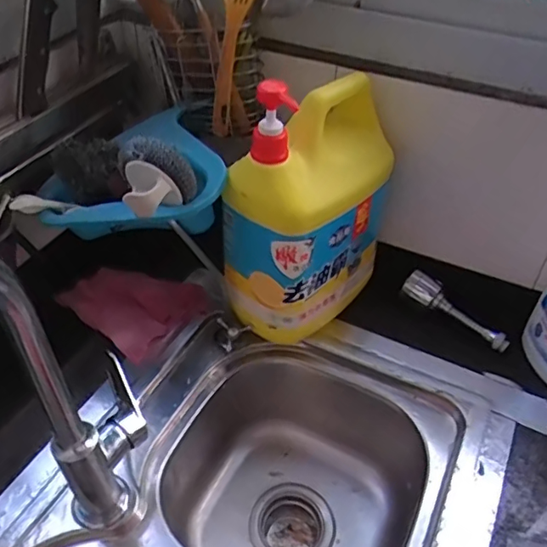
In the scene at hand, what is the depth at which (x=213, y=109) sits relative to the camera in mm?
676

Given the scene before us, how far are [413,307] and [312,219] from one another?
0.26 m

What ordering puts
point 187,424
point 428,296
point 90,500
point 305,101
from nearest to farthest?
1. point 90,500
2. point 305,101
3. point 187,424
4. point 428,296

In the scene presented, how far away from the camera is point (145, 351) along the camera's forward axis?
0.70 m

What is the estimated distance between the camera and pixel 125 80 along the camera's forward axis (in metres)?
0.74

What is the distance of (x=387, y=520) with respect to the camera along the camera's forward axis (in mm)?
693

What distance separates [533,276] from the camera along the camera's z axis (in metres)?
0.75

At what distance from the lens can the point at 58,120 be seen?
759 mm

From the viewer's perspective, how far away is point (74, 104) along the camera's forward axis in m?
0.75

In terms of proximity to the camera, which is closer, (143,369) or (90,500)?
(90,500)

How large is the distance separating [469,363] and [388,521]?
22.4 cm

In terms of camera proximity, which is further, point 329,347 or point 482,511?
point 329,347

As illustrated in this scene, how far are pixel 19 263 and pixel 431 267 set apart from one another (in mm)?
537

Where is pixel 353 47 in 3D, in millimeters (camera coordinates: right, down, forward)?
(97, -273, 665)

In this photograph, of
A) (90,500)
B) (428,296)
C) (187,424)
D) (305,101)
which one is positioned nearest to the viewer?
(90,500)

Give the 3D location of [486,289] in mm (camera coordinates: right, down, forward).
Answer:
(282, 21, 727)

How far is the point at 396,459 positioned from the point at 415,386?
0.12 metres

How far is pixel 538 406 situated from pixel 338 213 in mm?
338

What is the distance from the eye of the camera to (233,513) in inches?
28.79

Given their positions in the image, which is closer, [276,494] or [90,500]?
[90,500]

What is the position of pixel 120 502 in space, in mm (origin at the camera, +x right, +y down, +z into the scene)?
(-158, 235, 564)

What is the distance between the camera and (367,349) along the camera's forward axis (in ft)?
2.36

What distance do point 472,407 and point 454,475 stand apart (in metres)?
0.10
